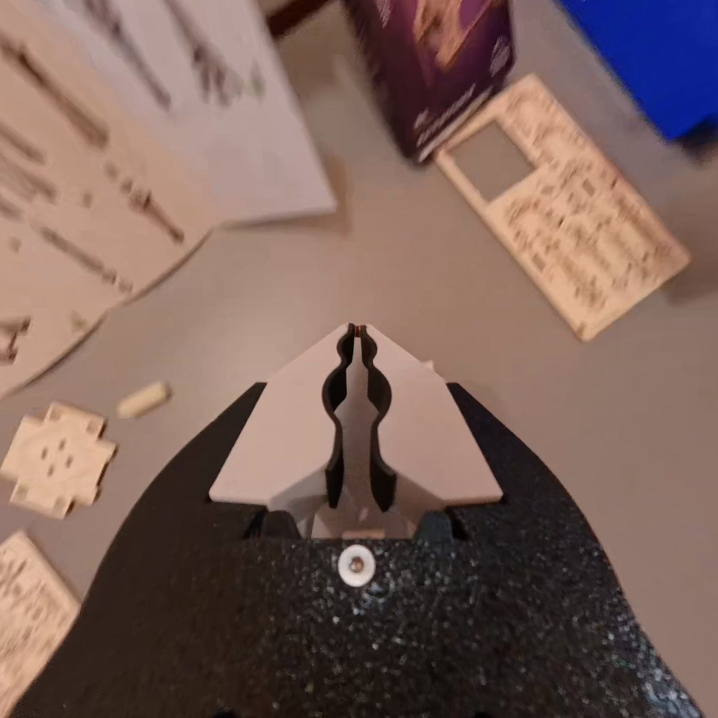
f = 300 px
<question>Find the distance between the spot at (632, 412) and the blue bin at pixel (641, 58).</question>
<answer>22.8 cm.</answer>
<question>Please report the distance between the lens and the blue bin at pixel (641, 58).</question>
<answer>19.4 cm.</answer>
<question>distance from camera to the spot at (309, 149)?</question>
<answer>13.4 cm.</answer>
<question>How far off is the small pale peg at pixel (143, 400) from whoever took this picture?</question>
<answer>17.7 cm.</answer>
